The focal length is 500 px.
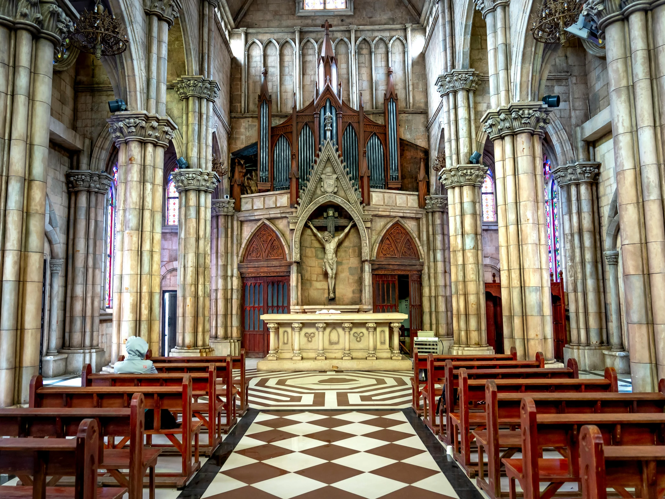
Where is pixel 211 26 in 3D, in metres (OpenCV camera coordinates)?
(-4.06, -7.46, 16.63)

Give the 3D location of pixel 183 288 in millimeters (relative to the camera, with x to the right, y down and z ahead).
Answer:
(-4523, 1179, 15051)

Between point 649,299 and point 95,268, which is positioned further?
point 95,268

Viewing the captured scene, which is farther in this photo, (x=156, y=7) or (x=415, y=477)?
(x=156, y=7)

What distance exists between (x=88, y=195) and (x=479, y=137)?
12.2m

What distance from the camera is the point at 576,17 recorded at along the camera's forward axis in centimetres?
898

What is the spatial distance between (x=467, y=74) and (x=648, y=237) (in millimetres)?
9911

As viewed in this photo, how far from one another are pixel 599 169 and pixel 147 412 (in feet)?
48.3

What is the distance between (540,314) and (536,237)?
1649 mm

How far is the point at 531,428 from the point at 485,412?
186cm

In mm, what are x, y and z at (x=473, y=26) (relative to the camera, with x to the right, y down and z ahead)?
(4328, -6850, 15486)

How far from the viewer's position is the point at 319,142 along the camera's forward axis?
67.6 feet

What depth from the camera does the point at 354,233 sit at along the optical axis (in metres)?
19.5

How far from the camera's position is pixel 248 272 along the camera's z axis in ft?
64.2

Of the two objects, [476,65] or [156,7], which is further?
[476,65]

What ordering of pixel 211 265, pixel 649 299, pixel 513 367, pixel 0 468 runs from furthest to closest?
pixel 211 265 > pixel 513 367 > pixel 649 299 > pixel 0 468

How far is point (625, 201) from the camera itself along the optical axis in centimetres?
685

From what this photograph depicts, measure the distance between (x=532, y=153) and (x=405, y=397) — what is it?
598 centimetres

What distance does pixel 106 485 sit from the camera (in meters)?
5.07

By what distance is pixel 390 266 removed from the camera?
64.4ft

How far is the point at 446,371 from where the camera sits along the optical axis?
20.9ft

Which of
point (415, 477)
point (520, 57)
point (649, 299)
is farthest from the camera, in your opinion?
point (520, 57)

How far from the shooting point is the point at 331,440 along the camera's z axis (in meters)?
6.83
